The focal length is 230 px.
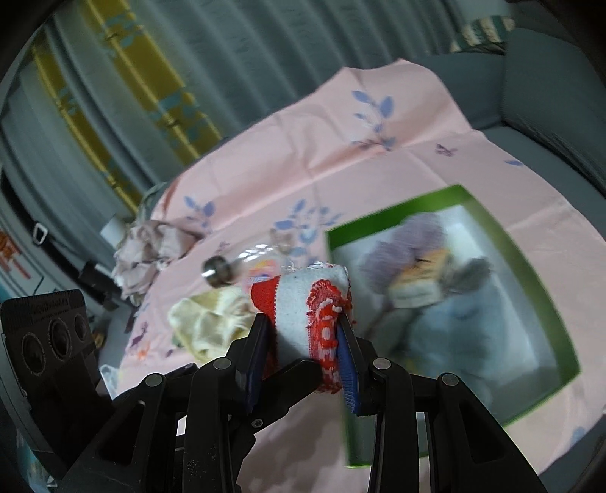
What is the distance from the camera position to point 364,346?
9.0 cm

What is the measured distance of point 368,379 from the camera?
2.81 inches

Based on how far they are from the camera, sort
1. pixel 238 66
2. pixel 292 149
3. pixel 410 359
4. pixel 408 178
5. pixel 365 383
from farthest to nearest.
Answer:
pixel 238 66 → pixel 292 149 → pixel 408 178 → pixel 410 359 → pixel 365 383

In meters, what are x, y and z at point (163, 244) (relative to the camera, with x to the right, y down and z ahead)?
(-0.448, -0.048, 0.664)

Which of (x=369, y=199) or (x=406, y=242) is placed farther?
(x=369, y=199)

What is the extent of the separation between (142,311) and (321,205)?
1.956 ft

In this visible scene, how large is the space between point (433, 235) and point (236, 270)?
0.36 metres

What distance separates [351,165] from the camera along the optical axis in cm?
53.9

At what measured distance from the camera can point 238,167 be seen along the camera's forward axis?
604 millimetres

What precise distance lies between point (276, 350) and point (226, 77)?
1083 mm

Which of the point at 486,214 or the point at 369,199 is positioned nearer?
the point at 486,214

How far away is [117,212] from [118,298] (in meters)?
0.55

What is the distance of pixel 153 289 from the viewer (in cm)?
62.9

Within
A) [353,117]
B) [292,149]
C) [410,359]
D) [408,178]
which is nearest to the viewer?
[410,359]

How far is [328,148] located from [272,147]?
0.15 metres

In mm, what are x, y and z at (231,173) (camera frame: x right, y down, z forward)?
(-198, -244, 612)

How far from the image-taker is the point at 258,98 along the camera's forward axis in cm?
83.1

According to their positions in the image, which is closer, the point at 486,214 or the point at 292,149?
the point at 486,214

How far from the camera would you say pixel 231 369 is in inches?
2.92

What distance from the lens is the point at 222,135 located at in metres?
0.95

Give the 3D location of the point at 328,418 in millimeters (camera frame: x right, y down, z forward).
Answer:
(30, 171, 208)

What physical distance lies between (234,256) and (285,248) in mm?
102

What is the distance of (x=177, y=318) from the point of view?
361 mm
